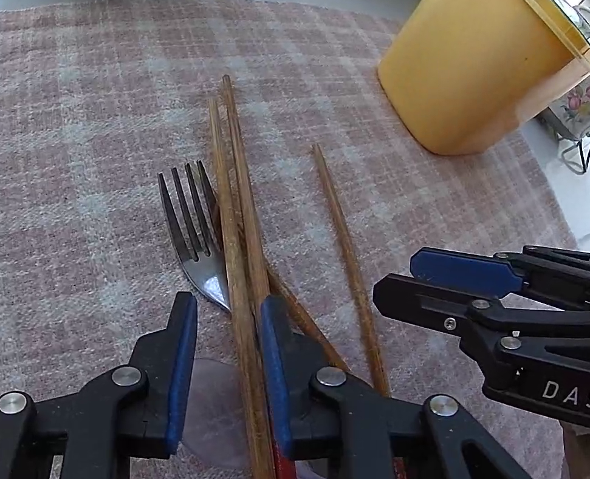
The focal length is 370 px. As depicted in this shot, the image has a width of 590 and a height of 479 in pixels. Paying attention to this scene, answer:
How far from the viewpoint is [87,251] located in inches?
4.97

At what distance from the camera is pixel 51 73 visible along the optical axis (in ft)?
0.47

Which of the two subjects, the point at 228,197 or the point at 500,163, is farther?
the point at 500,163

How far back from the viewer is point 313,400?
0.08 m

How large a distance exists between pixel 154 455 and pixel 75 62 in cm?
18.2

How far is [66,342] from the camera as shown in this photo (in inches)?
4.36

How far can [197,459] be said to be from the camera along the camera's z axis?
0.384 ft

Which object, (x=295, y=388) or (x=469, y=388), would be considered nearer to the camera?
(x=295, y=388)

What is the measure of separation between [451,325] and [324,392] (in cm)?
7.4

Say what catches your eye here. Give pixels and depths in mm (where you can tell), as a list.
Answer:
- clear plastic spoon [217,427]
- floral cooker [583,94]
- yellow container [474,57]: 189 mm
- single chopstick [339,222]: 186 mm
- metal fork [188,215]: 149 mm

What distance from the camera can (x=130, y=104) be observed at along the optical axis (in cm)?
15.9

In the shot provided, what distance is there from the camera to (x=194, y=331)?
99 millimetres

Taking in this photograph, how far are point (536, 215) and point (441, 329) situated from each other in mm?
268

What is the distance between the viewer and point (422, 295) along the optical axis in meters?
0.14

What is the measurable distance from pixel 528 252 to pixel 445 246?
6.2 centimetres

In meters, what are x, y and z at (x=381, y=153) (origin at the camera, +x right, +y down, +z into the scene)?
(0.056, -0.053, 0.229)

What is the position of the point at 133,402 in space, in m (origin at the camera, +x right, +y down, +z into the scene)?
(-0.032, 0.035, 0.068)

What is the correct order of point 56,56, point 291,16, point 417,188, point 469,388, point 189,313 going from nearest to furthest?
point 189,313 < point 56,56 < point 469,388 < point 417,188 < point 291,16
